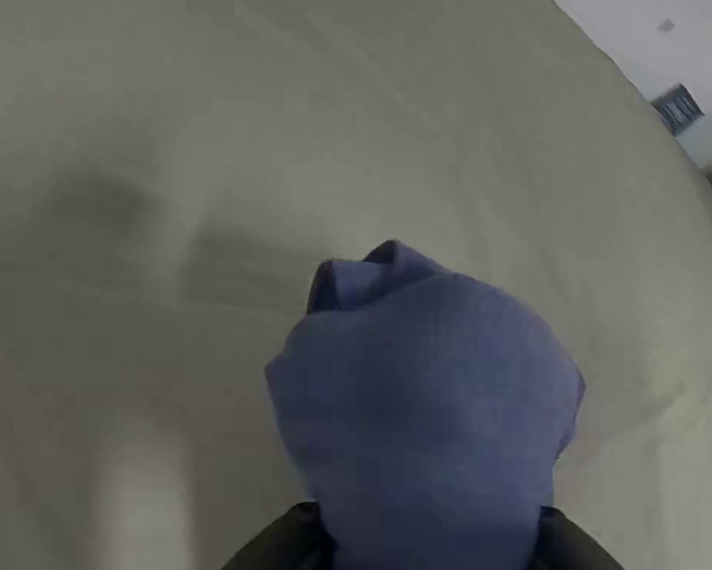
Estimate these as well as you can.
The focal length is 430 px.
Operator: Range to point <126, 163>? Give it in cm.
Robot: Approximately 17.0 centimeters.
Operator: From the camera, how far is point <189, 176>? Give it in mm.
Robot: Approximately 185 millimeters.
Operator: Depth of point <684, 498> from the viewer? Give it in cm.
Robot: Approximately 33.6 centimeters.
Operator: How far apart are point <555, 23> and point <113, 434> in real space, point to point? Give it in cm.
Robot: Approximately 88.0 centimeters.
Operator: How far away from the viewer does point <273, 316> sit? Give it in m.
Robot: Approximately 0.183 meters.
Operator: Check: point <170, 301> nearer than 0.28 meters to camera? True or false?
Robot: True.
